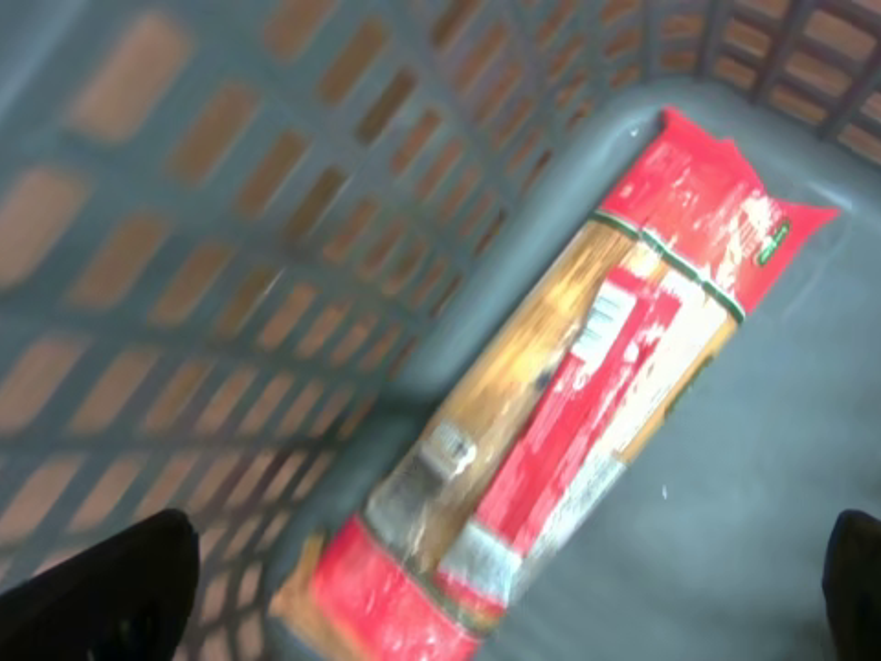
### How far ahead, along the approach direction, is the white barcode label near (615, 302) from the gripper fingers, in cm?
16.5 cm

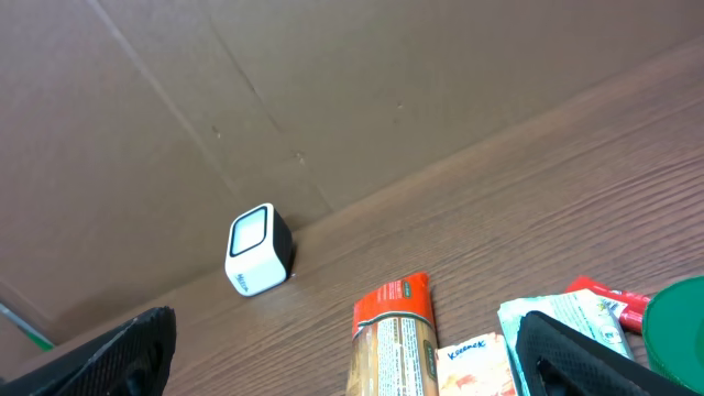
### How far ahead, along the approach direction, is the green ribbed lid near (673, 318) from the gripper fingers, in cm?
4.6 cm

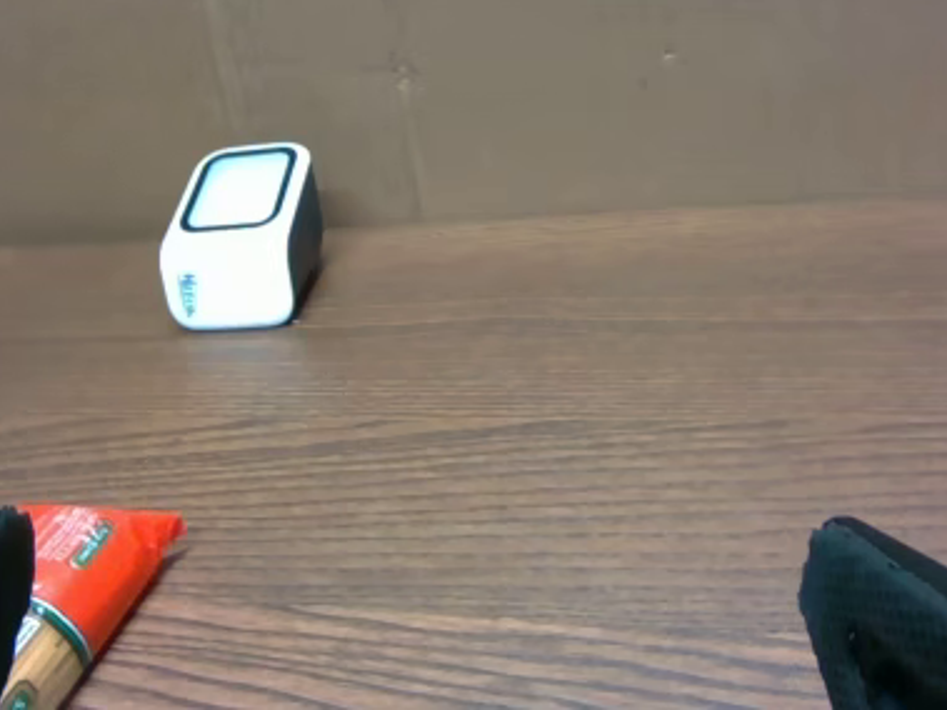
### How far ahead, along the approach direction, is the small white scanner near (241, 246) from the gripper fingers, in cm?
39.9 cm

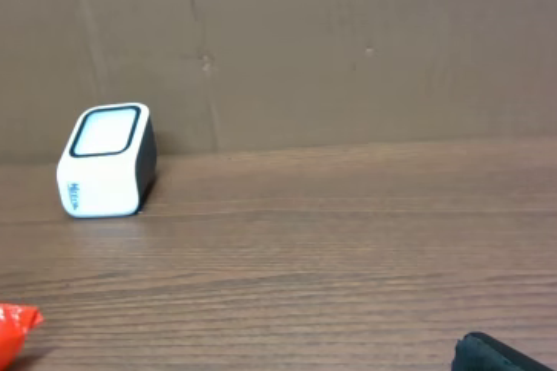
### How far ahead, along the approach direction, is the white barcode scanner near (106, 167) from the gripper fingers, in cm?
39.8 cm

